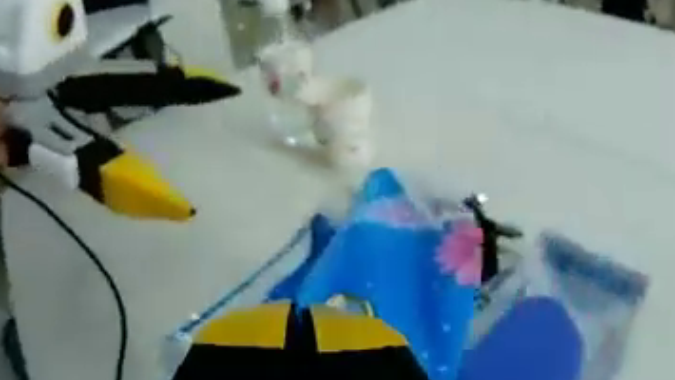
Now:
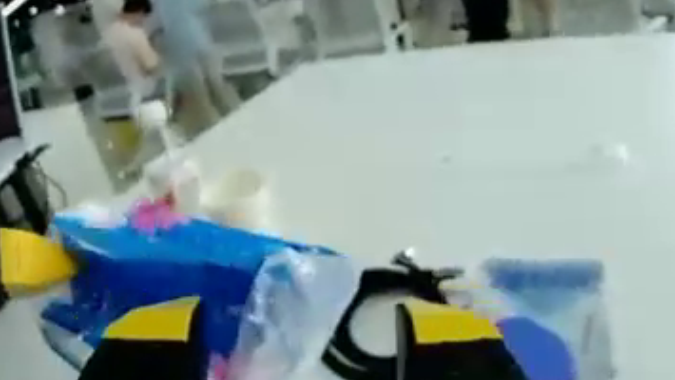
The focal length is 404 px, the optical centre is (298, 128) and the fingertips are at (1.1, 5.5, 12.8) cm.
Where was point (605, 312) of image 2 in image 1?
[628, 331]
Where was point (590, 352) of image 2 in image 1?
[599, 363]
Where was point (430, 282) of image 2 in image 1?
[490, 233]
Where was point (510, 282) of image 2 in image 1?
[558, 261]
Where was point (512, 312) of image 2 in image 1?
[548, 292]
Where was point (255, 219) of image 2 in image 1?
[350, 117]
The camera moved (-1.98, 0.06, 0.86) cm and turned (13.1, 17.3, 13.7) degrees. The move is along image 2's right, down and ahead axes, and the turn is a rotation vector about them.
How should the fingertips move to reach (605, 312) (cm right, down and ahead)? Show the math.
Match in image 1: (628, 331)
Lens distortion: too large to triangulate
Depth by eye ≈ 19.6 cm
Right of the camera ≈ 21.1 cm
Down from the camera ≈ 12.7 cm
Offset = (right, down, depth) − fingertips = (21.1, 12.7, 19.6) − (1.1, 5.5, 12.8) = (20.0, 7.2, 6.8) cm
Would the fingertips close on that exact spot? no
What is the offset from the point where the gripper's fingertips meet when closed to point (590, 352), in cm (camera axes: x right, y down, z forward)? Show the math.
Match in image 1: (599, 363)
Lens distortion: too large to triangulate
Depth by eye ≈ 17.8 cm
Right of the camera ≈ 18.7 cm
Down from the camera ≈ 14.4 cm
Offset = (right, down, depth) − fingertips = (18.7, 14.4, 17.8) − (1.1, 5.5, 12.8) = (17.6, 8.9, 5.0) cm
Would the fingertips close on that exact spot? no
